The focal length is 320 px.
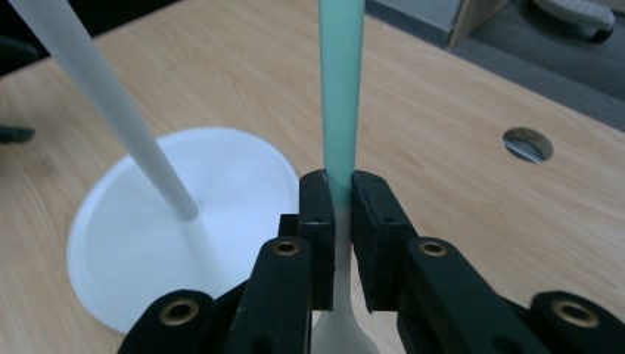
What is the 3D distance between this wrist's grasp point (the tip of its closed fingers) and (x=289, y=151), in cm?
23.3

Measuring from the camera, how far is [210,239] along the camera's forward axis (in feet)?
0.90

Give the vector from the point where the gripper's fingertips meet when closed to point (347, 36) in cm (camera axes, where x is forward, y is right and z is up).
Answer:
(-3.5, 0.0, 4.0)

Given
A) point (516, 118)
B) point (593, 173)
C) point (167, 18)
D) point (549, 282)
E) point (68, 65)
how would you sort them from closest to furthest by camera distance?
point (68, 65) → point (549, 282) → point (593, 173) → point (516, 118) → point (167, 18)

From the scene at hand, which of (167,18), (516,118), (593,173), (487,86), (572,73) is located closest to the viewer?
(593,173)

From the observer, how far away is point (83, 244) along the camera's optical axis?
0.28m

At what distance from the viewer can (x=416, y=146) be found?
1.112 feet

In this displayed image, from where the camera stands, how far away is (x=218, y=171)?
12.43 inches

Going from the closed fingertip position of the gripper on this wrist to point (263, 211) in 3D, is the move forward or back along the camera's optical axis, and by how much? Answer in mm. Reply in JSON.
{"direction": "forward", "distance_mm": 175}

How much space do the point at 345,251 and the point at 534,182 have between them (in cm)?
28.2

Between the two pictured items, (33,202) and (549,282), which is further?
(33,202)

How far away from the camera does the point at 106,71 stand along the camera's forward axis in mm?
164

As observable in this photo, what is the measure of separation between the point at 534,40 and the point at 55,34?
71.35 inches

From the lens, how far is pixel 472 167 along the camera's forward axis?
1.054 ft

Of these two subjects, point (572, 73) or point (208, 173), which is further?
point (572, 73)

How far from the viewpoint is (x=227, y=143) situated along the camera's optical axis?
336 mm

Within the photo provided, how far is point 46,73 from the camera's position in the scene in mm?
435

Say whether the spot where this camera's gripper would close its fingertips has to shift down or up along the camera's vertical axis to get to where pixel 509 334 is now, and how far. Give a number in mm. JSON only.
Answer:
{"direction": "down", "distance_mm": 17}

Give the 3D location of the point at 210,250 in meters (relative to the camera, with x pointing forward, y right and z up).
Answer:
(0.268, -0.085, -0.061)

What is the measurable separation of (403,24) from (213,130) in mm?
1456

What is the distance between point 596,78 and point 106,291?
5.692 ft

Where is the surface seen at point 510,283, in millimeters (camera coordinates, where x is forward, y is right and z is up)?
(255, 159, -86)

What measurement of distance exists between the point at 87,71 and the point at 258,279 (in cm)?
15.6

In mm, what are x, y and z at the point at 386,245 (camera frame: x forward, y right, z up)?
(76, 18, -16)

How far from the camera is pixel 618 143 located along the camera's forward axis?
332 mm

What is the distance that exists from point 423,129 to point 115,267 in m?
0.33

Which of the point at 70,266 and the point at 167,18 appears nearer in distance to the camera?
the point at 70,266
